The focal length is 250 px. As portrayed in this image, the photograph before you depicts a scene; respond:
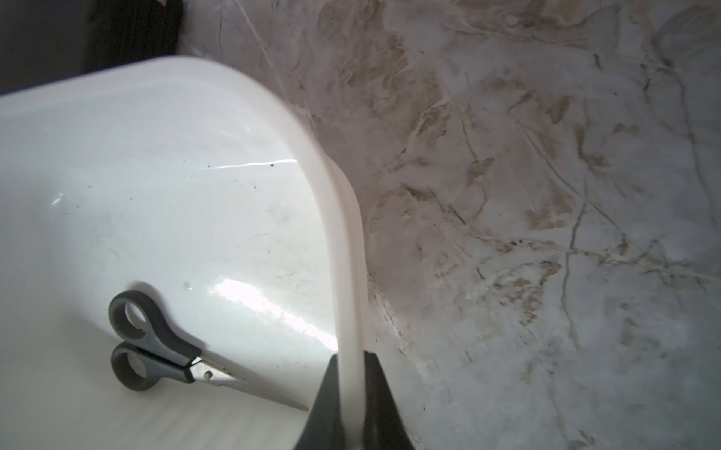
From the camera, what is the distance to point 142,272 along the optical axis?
0.157 meters

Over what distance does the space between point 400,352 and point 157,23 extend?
33.7cm

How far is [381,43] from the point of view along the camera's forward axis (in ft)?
0.652

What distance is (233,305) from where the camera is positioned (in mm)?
152

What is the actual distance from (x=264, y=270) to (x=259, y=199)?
3.8cm

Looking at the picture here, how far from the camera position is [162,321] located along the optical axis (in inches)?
6.36

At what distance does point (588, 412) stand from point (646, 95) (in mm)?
187

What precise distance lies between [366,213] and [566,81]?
0.511 feet

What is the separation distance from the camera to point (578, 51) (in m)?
0.165

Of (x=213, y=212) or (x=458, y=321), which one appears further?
(x=458, y=321)

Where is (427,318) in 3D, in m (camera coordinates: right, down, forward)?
(0.053, 0.065, 0.186)

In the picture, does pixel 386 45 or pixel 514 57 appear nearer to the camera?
pixel 514 57

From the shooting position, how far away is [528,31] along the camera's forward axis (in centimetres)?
17.2

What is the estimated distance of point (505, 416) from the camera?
17.1cm

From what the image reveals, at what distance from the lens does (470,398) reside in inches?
6.97

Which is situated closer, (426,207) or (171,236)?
(171,236)

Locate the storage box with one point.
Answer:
(156, 155)

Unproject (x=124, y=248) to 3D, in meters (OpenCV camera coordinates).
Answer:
(-0.141, 0.014, 0.154)
